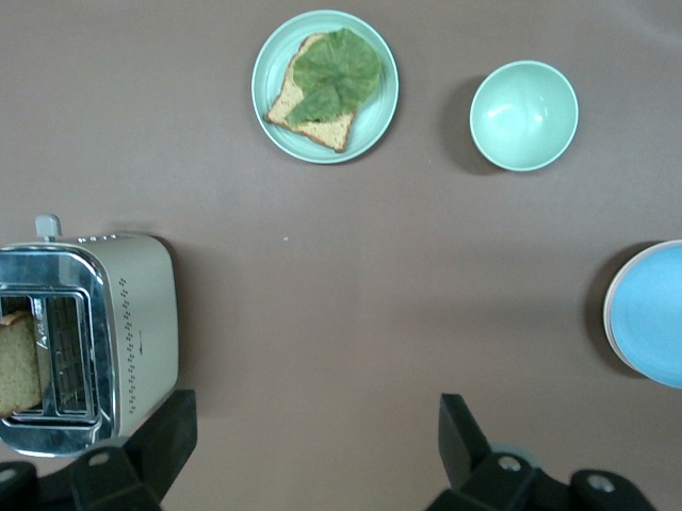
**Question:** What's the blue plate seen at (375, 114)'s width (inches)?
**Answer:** about 8.0 inches

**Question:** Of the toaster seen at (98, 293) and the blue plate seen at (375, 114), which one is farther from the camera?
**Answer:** the blue plate

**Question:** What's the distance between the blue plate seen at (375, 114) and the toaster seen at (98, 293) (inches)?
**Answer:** about 16.2 inches

